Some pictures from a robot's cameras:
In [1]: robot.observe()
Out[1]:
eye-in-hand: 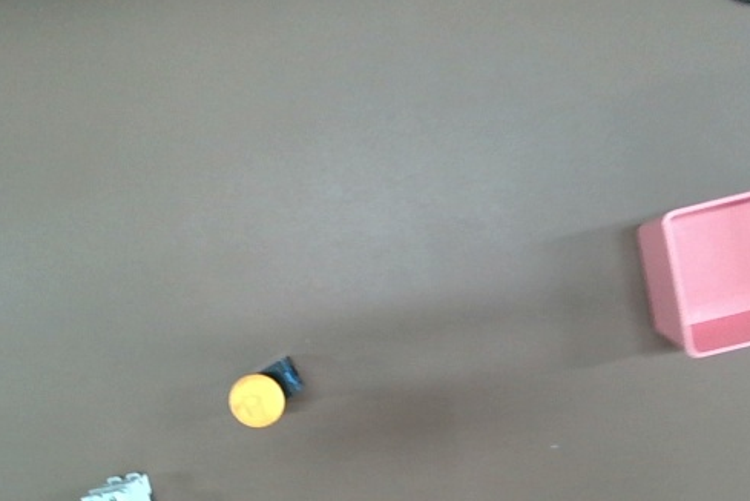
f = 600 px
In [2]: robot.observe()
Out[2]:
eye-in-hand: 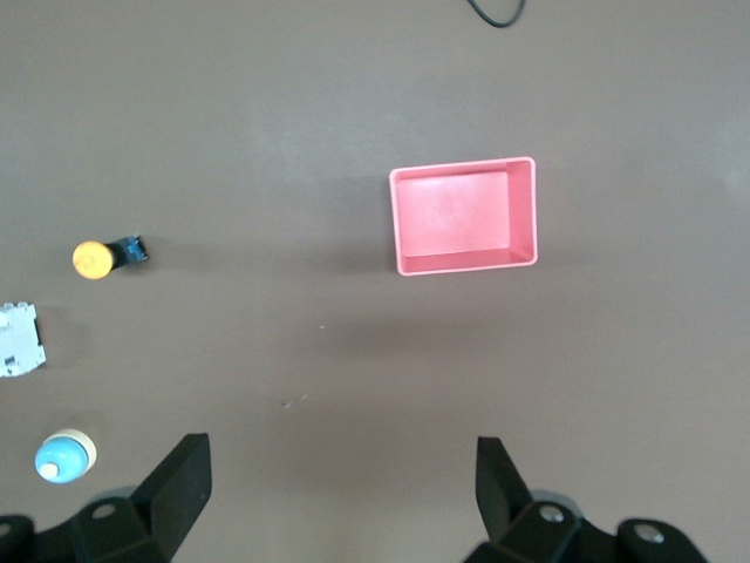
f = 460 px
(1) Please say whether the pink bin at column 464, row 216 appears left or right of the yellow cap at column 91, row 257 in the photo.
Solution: right
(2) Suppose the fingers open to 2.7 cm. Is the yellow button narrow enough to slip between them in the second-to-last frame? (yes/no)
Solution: no
